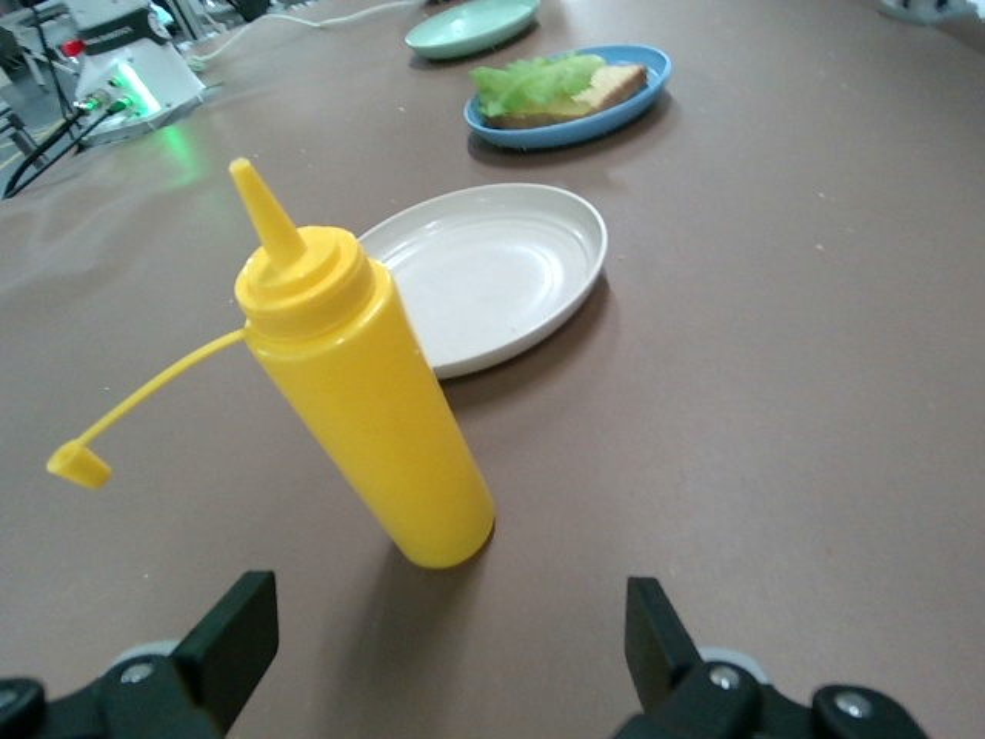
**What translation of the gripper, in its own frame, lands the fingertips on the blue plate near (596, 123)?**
9.9 cm right / 22.9 cm up / 36.8 cm forward.

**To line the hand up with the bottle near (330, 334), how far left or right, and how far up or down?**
3.5 cm left / 6.9 cm up.

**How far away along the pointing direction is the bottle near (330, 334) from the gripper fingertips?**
About 0.8 cm.

